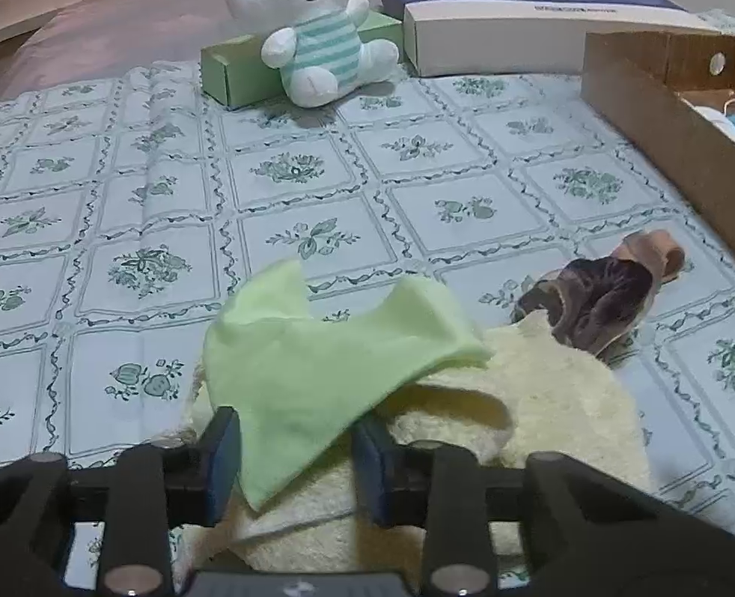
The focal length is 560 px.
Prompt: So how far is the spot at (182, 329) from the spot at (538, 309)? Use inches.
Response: 7 in.

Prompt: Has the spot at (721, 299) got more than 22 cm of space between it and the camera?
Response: Yep.

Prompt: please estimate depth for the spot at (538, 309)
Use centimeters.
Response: 23 cm.

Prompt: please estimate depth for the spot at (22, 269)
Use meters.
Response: 0.32 m.

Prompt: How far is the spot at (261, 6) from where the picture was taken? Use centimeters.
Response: 40 cm.

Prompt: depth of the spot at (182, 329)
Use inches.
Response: 11 in.

